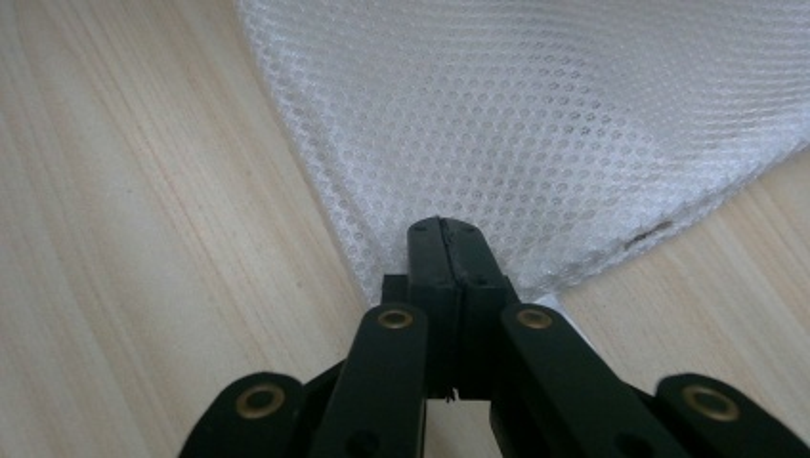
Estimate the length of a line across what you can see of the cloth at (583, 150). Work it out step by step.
True span ≈ 14.3 cm
Endpoints: (298, 150), (801, 150)
Span in the image = 801 − 298 = 503 px
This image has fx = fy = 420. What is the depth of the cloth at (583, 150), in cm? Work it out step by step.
Distance from the camera = focal length × true span ÷ span in the image = 420 × 14.3 ÷ 503 = 11.9 cm
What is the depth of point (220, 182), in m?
0.120
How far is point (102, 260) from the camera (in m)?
0.115
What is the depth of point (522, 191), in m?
0.106
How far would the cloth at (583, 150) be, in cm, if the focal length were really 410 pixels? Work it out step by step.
Distance from the camera = focal length × true span ÷ span in the image = 410 × 14.3 ÷ 503 = 11.7 cm
